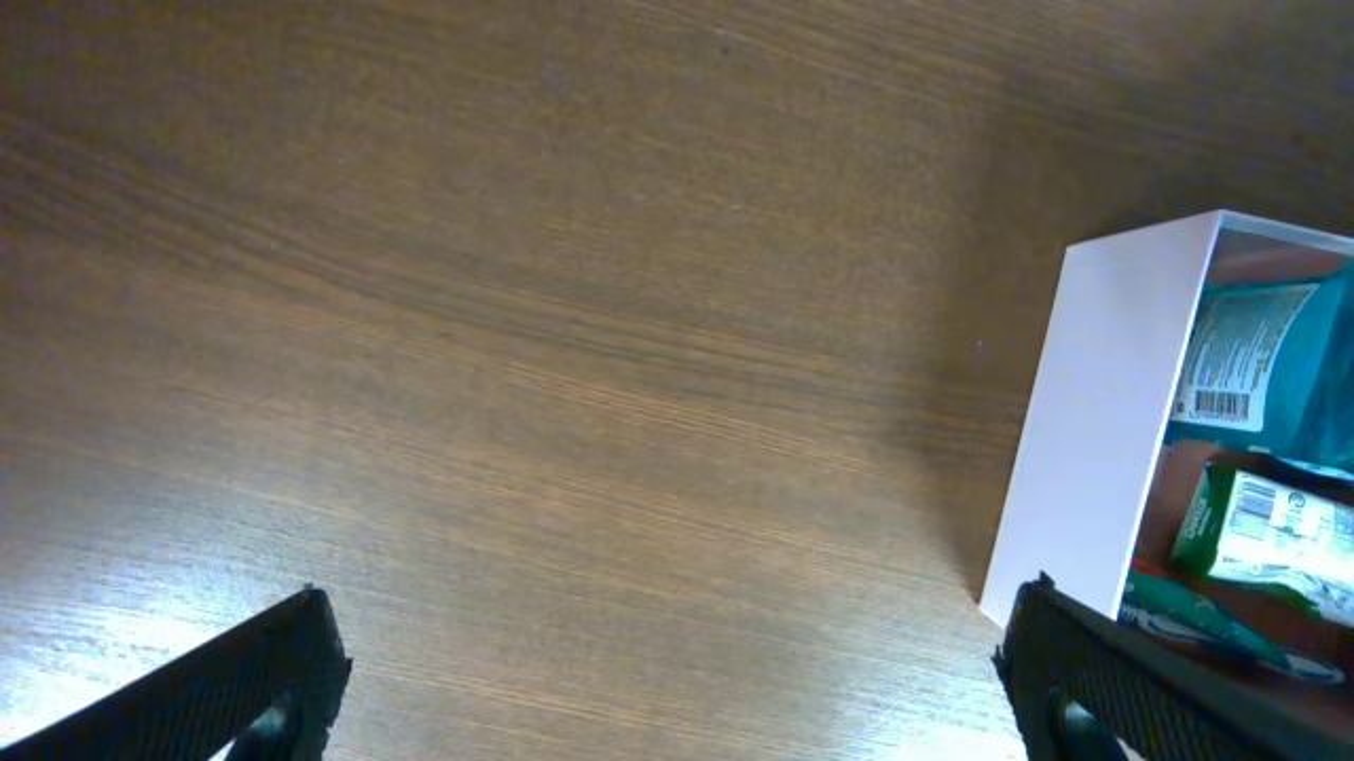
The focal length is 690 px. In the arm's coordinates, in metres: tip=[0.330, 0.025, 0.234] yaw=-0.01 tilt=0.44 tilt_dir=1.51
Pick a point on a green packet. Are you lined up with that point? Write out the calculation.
Green packet: at (1266, 535)
Going straight down, the gripper lands at: (663, 440)
Error right in the image: about 0.284 m
Error up in the image: about -0.039 m
Image right, in the arm's axes = (cos(yaw), sin(yaw)) = (cos(-0.01), sin(-0.01)) = (1.000, -0.010)
Image up, in the arm's axes = (-sin(yaw), cos(yaw)) = (0.010, 1.000)
Move = error right * image right + error up * image up = 0.284 * (1.000, -0.010) + (-0.039) * (0.010, 1.000) = (0.284, -0.042) m
Target = tip + move = (0.330, 0.025) + (0.284, -0.042) = (0.614, -0.017) m
Length of the move = sqrt(0.284^2 + (-0.042)^2) = 0.287 m
Lined up (within 0.02 m)? 0.287 >= 0.02, so no
